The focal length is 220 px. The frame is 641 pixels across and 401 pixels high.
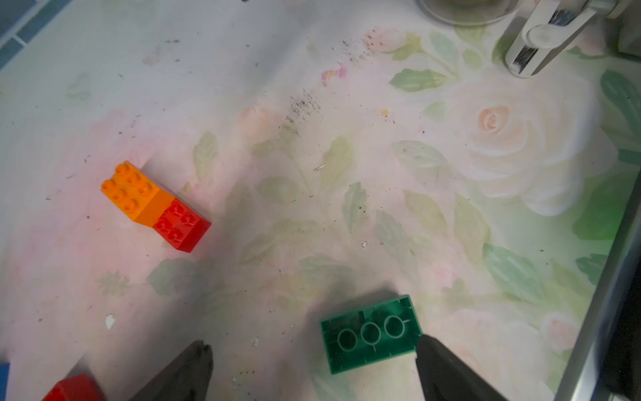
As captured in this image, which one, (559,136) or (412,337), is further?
(559,136)

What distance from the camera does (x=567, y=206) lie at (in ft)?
0.57

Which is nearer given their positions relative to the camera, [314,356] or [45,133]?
[314,356]

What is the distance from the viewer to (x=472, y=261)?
171mm

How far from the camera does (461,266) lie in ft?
0.56

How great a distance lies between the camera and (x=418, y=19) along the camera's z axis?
0.785 feet

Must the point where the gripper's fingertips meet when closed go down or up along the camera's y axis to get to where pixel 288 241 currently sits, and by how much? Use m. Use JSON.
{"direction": "up", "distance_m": 0.029}

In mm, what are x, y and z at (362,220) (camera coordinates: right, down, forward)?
(42, 5, 190)

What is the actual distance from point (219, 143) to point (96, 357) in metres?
0.20

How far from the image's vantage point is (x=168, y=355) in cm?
18.1

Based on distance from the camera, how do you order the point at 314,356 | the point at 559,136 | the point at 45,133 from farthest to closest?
the point at 45,133 → the point at 559,136 → the point at 314,356

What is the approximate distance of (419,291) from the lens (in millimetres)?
170

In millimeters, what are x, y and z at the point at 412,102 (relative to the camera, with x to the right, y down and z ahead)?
(95, -100, 214)

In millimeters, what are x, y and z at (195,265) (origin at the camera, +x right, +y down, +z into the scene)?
(-104, 42, 199)

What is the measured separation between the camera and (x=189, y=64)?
10.49 inches

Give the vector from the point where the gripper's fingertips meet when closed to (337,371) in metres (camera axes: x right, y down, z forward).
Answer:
(0.016, 0.045, 0.051)

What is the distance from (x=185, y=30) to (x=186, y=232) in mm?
256

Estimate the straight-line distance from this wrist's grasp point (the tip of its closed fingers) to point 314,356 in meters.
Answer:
0.09

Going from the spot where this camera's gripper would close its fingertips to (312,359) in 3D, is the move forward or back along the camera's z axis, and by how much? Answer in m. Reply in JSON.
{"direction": "forward", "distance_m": 0.072}

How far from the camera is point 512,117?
19.8 centimetres

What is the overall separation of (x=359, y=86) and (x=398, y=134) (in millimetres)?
64

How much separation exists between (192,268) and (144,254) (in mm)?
53

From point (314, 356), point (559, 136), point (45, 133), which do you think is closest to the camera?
point (314, 356)

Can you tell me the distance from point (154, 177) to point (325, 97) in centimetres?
19.0

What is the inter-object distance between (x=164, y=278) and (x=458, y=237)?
0.821 feet

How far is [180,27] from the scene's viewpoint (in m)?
0.29

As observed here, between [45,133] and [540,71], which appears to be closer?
[540,71]
